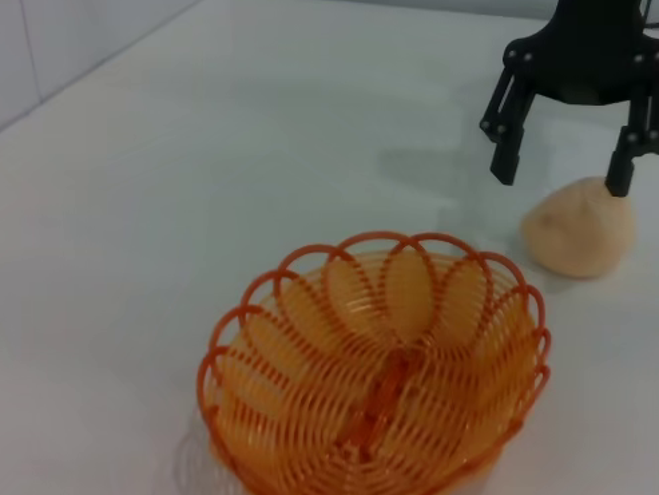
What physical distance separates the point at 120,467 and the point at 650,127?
30.0cm

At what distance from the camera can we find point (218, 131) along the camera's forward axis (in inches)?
23.40

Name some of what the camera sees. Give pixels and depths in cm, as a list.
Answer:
- egg yolk pastry (580, 228): 44.0 cm

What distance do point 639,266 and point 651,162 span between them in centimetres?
14.4

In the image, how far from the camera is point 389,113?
63.2cm

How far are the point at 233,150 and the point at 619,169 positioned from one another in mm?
264

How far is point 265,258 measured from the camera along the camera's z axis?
1.515ft

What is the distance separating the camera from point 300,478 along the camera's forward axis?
1.037 feet

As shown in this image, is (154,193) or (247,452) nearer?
(247,452)

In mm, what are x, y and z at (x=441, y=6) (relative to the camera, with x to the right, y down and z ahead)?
(115, -246, 837)

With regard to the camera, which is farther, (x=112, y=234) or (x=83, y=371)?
(x=112, y=234)

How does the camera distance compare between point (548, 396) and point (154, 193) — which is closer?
point (548, 396)

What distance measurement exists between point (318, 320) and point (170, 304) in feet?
0.288

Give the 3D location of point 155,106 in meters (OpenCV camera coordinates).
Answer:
(-0.131, -0.107, 0.626)

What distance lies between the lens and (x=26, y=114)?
1.959ft

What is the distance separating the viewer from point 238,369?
1.138 feet

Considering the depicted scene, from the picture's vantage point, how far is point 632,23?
1.325ft

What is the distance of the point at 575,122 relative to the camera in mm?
632
